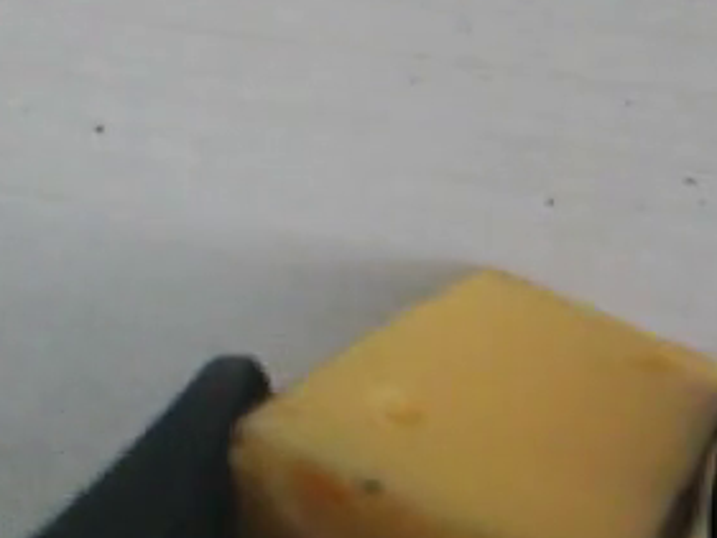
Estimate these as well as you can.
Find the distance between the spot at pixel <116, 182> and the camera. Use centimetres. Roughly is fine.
17 centimeters.

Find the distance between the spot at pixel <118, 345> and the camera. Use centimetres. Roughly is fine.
16 centimeters.

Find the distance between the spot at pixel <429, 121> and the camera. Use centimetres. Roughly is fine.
15 centimeters.

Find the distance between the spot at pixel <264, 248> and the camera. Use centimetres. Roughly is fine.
16 centimeters.

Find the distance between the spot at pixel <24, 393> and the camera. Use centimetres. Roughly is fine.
17 centimeters.

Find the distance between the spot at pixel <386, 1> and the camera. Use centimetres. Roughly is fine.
16 centimeters.

